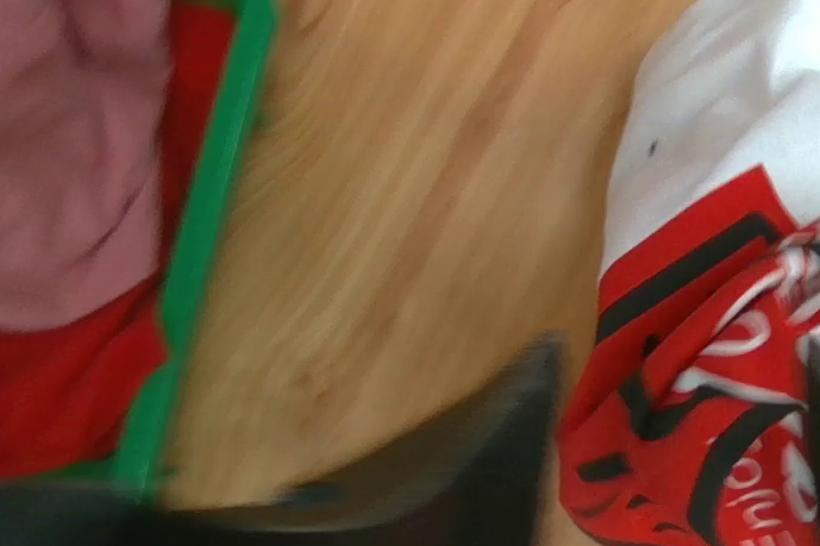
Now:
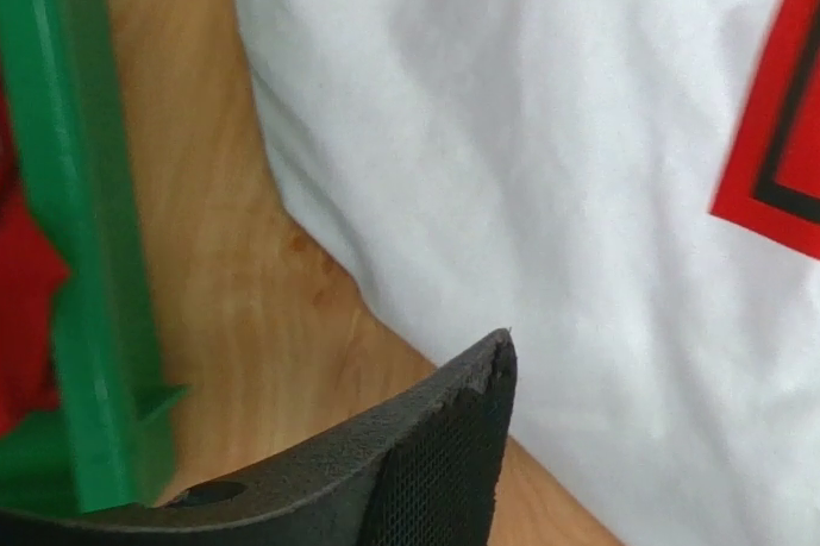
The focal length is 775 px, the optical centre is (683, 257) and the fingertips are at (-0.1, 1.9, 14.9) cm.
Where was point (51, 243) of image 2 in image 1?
[163, 337]
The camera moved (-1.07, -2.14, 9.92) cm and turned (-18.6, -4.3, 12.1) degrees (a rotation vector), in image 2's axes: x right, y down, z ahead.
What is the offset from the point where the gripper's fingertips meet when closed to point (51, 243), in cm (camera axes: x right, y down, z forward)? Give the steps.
Same point in image 1: (163, 337)
Lens distortion: small
Without the rotation = (163, 337) rotated by (18.6, 4.3, -12.1) degrees = (245, 184)
Shift in x = 245 - 51 = 194 px
Pixels from centre = 245 - 683 = -438 px
Depth = (focal length * move right - pixels from centre * move ahead) / shift = (775 * (-1.07) - (-438) * 9.92) / 194 = (-829.25 - (-4344.96)) / 194 = 3515.71 / 194 = 18.1 cm
Right of the camera ~ -15.0 cm
Down from the camera ~ -0.3 cm
Offset = (right, down, depth) - fingertips = (-15.0, -0.3, 18.1) - (-0.1, 1.9, 14.9) = (-14.9, -2.2, 3.2) cm
Would closing now pinch that exact spot? no
